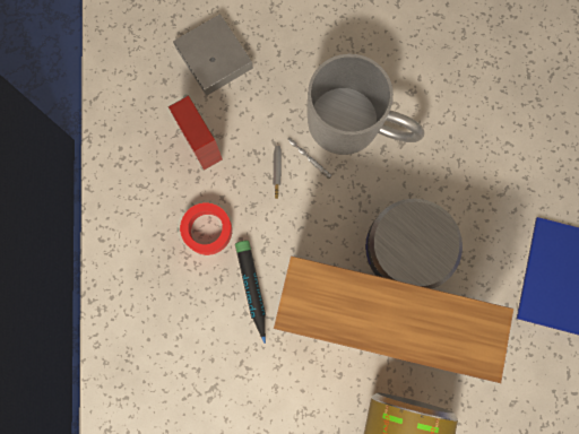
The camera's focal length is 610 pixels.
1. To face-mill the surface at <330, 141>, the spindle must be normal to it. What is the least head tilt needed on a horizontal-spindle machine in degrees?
2°.
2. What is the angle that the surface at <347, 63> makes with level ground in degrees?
90°.
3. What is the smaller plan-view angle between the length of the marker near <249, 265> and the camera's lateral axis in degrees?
77°.
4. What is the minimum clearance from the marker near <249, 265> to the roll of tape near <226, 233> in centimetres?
0.7 centimetres.
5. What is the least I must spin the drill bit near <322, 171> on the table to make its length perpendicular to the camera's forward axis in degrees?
44°.
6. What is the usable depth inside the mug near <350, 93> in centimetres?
6.7 centimetres.
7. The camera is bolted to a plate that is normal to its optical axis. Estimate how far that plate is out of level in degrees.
10°.
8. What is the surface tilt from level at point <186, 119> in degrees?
0°.
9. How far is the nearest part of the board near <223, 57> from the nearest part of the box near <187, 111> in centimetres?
2.6 centimetres.
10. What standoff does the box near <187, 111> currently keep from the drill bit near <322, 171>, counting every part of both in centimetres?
6.7 centimetres.
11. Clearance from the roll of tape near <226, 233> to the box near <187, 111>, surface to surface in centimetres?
3.6 centimetres.
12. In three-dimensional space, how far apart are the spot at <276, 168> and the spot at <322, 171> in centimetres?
4.5 centimetres.
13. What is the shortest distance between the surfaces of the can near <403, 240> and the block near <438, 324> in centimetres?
0.7 centimetres.
